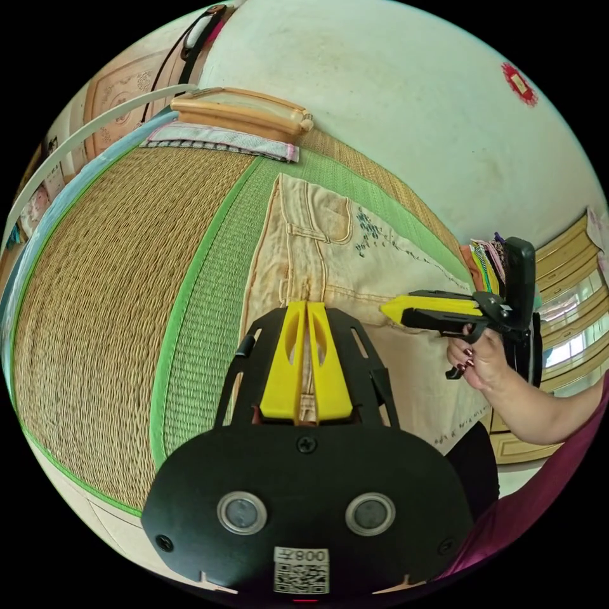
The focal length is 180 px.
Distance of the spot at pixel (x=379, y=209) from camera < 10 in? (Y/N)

N

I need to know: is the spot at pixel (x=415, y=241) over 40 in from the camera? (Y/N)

N

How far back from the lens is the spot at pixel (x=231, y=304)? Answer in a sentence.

By my estimate, the spot at pixel (x=231, y=304) is 9.6 in from the camera.

